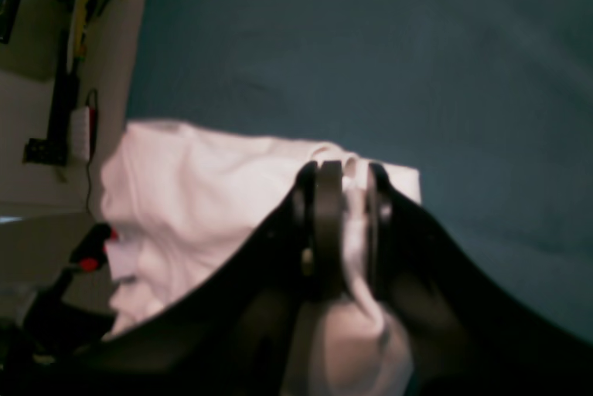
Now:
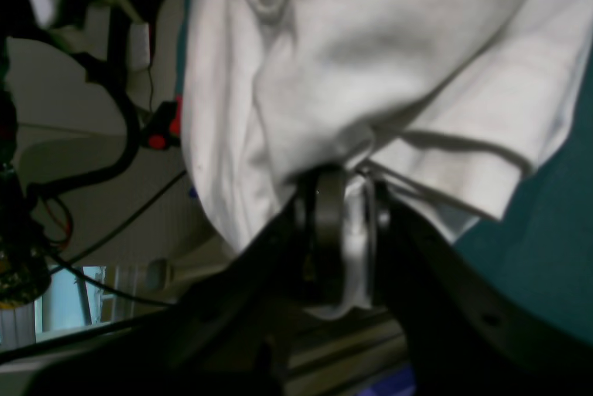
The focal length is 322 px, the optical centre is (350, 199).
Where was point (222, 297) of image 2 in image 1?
on the gripper
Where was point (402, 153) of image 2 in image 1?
out of view
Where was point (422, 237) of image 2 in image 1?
on the gripper
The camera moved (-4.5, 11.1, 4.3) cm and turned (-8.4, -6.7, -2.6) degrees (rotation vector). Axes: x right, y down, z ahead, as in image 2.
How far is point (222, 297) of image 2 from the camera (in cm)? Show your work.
Same point in image 1: it moves with the camera, so can't triangulate
Depth ≈ 6.2 cm
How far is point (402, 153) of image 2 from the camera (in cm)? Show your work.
Same point in image 1: out of view, so can't triangulate
Depth ≈ 10.2 cm
